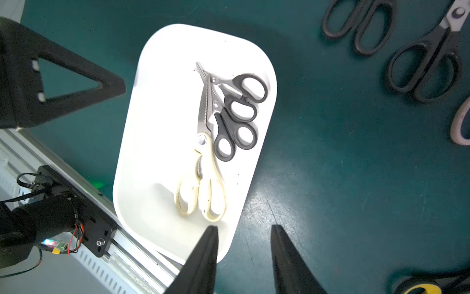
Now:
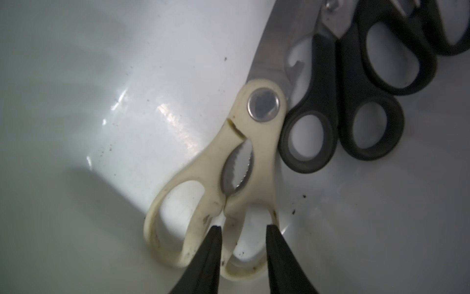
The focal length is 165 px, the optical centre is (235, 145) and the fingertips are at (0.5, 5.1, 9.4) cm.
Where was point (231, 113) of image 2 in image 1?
[194, 146]
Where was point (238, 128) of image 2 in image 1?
[198, 151]
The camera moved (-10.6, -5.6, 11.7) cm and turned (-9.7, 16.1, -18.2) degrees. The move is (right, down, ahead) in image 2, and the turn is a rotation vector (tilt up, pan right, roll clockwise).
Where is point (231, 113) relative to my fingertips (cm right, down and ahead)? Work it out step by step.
Same point in image 1: (194, 146)
Lens distortion: small
Corrected for the turn = (194, 146) rotated by (9.7, -16.1, 18.2) degrees = (146, 94)
Shift in x = 146 - 231 = -85 px
Pixels from centre = 146 - 235 = -89 px
Depth = (focal length × move right - pixels from centre × move ahead) / shift = (165 × (-10.6) - (-89) × 11.7) / (-85) = (-1749 - (-1041.3)) / (-85) = -707.7 / (-85) = 8.3 cm
Right of the camera = (x - centre x) × depth / focal length = (231 - 235) × 8.3 / 165 = -0.2 cm
Down from the camera = (y - centre y) × depth / focal length = (113 - 145) × 8.3 / 165 = -1.6 cm
Offset = (right, down, depth) - fingertips = (-0.2, -1.6, 8.3) - (0.5, 5.1, 9.4) = (-0.7, -6.7, -1.1) cm
Between the fingers? no
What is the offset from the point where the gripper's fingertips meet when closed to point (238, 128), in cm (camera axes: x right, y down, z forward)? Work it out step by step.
Same point in image 1: (198, 151)
Lens distortion: small
Corrected for the turn = (198, 151) rotated by (9.7, -16.1, 18.2) degrees = (149, 101)
Shift in x = 149 - 238 = -89 px
Pixels from centre = 149 - 235 = -86 px
Depth = (focal length × move right - pixels from centre × move ahead) / shift = (165 × (-10.6) - (-86) × 11.7) / (-89) = (-1749 - (-1006.2)) / (-89) = -742.8 / (-89) = 8.3 cm
Right of the camera = (x - centre x) × depth / focal length = (238 - 235) × 8.3 / 165 = 0.2 cm
Down from the camera = (y - centre y) × depth / focal length = (128 - 145) × 8.3 / 165 = -0.9 cm
Offset = (right, down, depth) - fingertips = (0.2, -0.9, 8.3) - (0.5, 5.1, 9.4) = (-0.3, -6.0, -1.1) cm
Between the fingers? no
